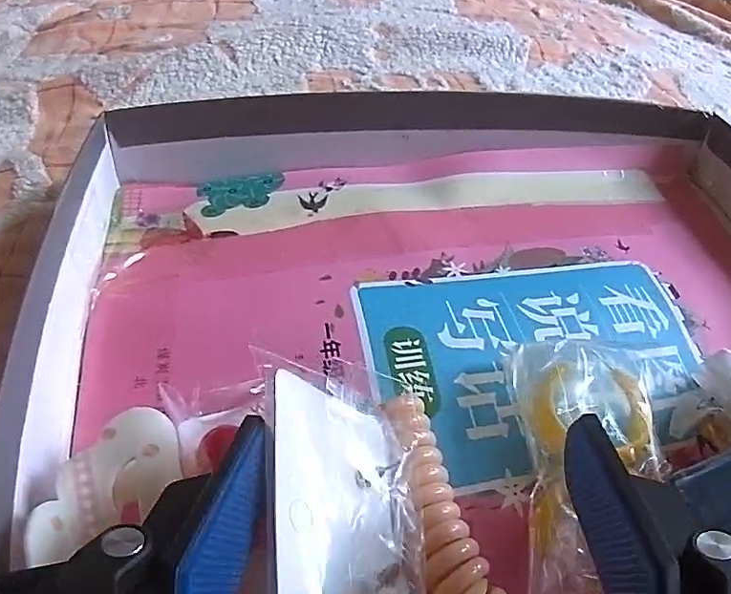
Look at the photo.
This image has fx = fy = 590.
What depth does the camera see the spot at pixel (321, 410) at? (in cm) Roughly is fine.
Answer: 13 cm.
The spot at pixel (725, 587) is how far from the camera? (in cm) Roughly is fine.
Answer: 6 cm.
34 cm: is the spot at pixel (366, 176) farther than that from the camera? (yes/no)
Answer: No.
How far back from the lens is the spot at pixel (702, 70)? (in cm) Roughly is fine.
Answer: 41 cm.
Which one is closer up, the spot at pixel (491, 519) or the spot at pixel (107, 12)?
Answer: The spot at pixel (491, 519).
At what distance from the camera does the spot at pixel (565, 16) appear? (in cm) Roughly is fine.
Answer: 45 cm.
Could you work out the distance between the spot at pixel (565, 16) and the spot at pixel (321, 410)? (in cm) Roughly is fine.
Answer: 46 cm.
